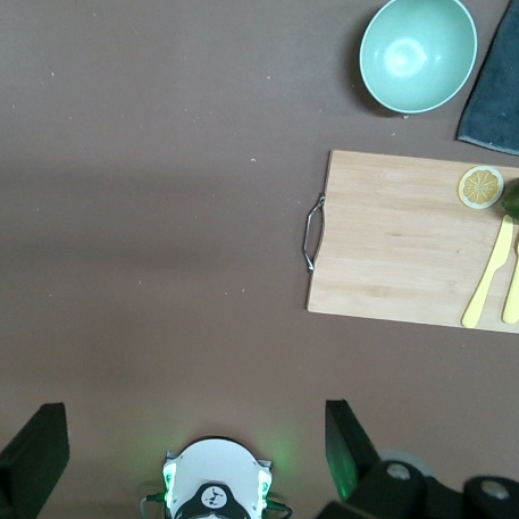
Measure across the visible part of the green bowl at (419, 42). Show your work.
True span ≈ 13.1 cm
Edges: (360, 51), (476, 51)
Apparent span = 476 − 360 = 116 px
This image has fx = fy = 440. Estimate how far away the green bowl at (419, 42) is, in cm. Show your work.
Depth = focal length × true span ÷ apparent span = 440 × 13.1 ÷ 116 = 49.7 cm
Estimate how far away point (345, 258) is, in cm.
63.1
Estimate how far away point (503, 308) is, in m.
0.636
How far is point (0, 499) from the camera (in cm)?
9.7
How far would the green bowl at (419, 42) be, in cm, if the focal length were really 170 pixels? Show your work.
Depth = focal length × true span ÷ apparent span = 170 × 13.1 ÷ 116 = 19.2 cm
